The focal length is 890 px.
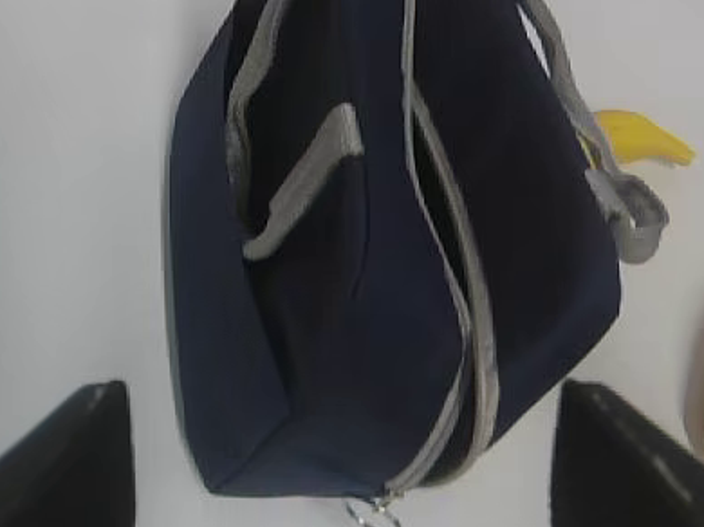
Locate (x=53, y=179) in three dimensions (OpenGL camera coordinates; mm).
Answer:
(-168, 47, -491)

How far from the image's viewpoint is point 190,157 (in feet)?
1.490

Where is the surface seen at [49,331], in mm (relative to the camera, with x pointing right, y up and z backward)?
(-155, -35, -453)

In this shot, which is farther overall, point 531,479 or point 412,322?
point 531,479

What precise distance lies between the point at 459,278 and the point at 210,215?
0.135 metres

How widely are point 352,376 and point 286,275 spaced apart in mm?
54

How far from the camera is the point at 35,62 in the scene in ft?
1.711

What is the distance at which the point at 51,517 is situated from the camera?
10.3cm

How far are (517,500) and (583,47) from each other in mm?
331

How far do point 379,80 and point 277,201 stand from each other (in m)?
0.065

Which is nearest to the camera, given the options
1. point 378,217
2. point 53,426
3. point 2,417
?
point 53,426

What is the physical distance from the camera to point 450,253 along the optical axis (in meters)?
0.338

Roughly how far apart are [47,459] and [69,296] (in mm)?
377

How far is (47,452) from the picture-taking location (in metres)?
0.106

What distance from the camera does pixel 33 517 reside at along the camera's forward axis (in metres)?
0.097

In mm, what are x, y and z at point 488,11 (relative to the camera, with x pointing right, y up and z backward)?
(57, 105, -367)

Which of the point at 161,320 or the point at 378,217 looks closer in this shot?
the point at 378,217

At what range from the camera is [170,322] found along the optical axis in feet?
1.548

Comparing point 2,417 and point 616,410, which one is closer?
point 616,410

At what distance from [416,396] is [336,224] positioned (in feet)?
0.222

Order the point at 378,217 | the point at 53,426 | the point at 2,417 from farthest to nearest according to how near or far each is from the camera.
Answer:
the point at 2,417, the point at 378,217, the point at 53,426

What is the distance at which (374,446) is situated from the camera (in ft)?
1.140

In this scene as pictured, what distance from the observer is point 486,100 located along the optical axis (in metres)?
0.354
